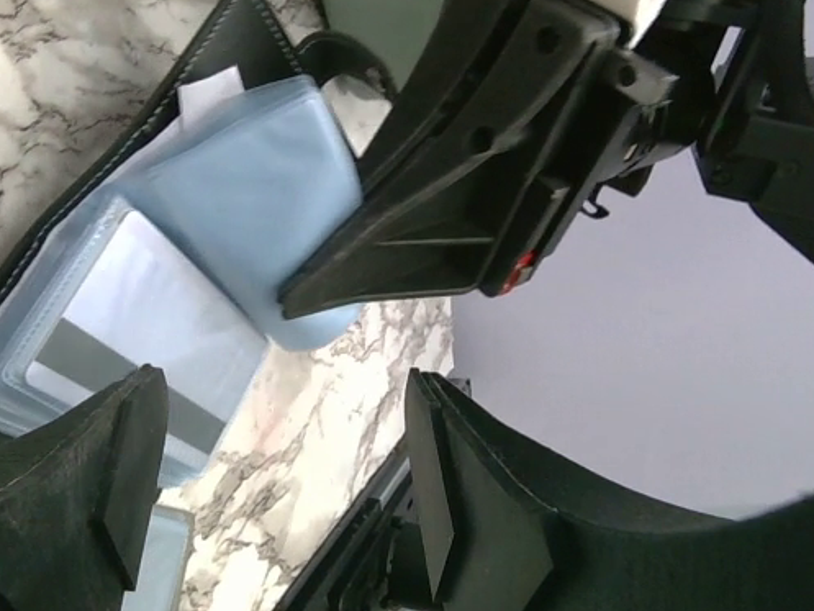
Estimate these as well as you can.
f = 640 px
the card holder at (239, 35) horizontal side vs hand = left
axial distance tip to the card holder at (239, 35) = 10cm
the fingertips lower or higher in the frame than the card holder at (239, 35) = lower
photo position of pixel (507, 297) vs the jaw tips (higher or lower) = higher
